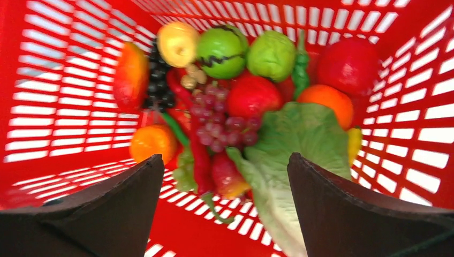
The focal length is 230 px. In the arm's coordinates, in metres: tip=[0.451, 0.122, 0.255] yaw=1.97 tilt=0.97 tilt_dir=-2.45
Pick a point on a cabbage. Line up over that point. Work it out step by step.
Cabbage: at (300, 129)
Going straight down, the gripper lands at: (266, 145)
Offset right in the image ≈ 0.038 m
Offset up in the image ≈ 0.019 m
Image right, in the arm's axes = (cos(yaw), sin(yaw)) = (cos(1.97), sin(1.97)) = (-0.389, 0.921)
Image up, in the arm's axes = (-sin(yaw), cos(yaw)) = (-0.921, -0.389)
Move = offset right × image right + offset up × image up = 0.038 × (-0.389, 0.921) + 0.019 × (-0.921, -0.389) = (-0.032, 0.028) m
Goal = tip + move = (0.451, 0.122) + (-0.032, 0.028) = (0.419, 0.150) m
Distance to move = √((-0.032)² + 0.028²) = 0.043 m
Already lined up (within 0.02 m)? 0.043 ≥ 0.02, so no
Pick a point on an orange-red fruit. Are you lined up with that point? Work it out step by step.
Orange-red fruit: at (131, 69)
Going straight down, the gripper lands at: (266, 145)
Offset right in the image ≈ -0.218 m
Offset up in the image ≈ 0.117 m
Image right, in the arm's axes = (cos(yaw), sin(yaw)) = (cos(1.97), sin(1.97)) = (-0.389, 0.921)
Image up, in the arm's axes = (-sin(yaw), cos(yaw)) = (-0.921, -0.389)
Move = offset right × image right + offset up × image up = -0.218 × (-0.389, 0.921) + 0.117 × (-0.921, -0.389) = (-0.023, -0.246) m
Goal = tip + move = (0.451, 0.122) + (-0.023, -0.246) = (0.428, -0.124) m
Distance to move = √((-0.023)² + (-0.246)²) = 0.247 m
Lined up (within 0.02 m)? 0.247 ≥ 0.02, so no
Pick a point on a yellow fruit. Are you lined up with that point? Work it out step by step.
Yellow fruit: at (179, 36)
Going straight down, the gripper lands at: (266, 145)
Offset right in the image ≈ -0.145 m
Offset up in the image ≈ 0.169 m
Image right, in the arm's axes = (cos(yaw), sin(yaw)) = (cos(1.97), sin(1.97)) = (-0.389, 0.921)
Image up, in the arm's axes = (-sin(yaw), cos(yaw)) = (-0.921, -0.389)
Move = offset right × image right + offset up × image up = -0.145 × (-0.389, 0.921) + 0.169 × (-0.921, -0.389) = (-0.099, -0.199) m
Goal = tip + move = (0.451, 0.122) + (-0.099, -0.199) = (0.352, -0.077) m
Distance to move = √((-0.099)² + (-0.199)²) = 0.222 m
Lined up (within 0.02 m)? 0.222 ≥ 0.02, so no
